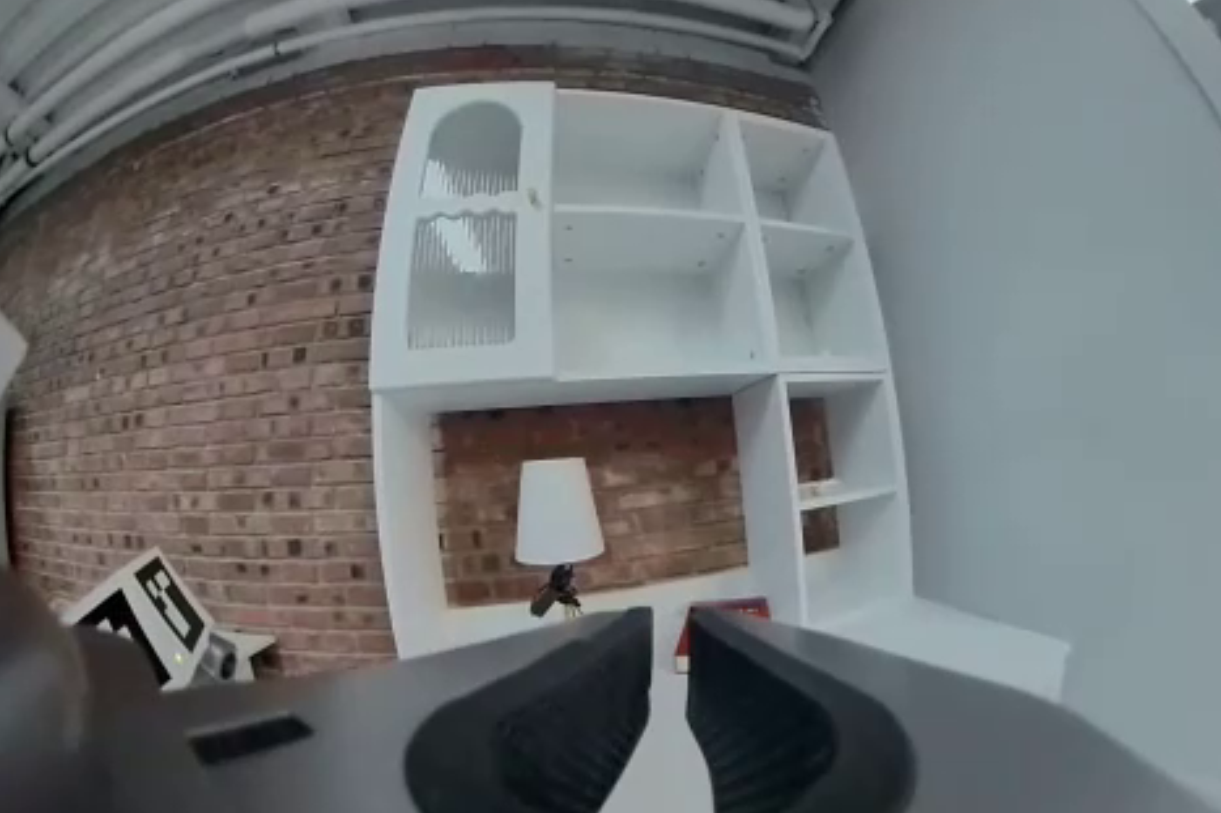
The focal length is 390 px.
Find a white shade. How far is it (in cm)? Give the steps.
Pixel: (555, 500)
Edges: (559, 461), (559, 563)
Span in the image = 563 - 461 = 102 px
True span ≈ 17.3 cm
Depth = focal length × true span / span in the image = 390 × 17.3 / 102 = 66.1 cm
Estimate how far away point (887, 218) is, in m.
1.111
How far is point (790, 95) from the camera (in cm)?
130.4
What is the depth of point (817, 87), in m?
1.320
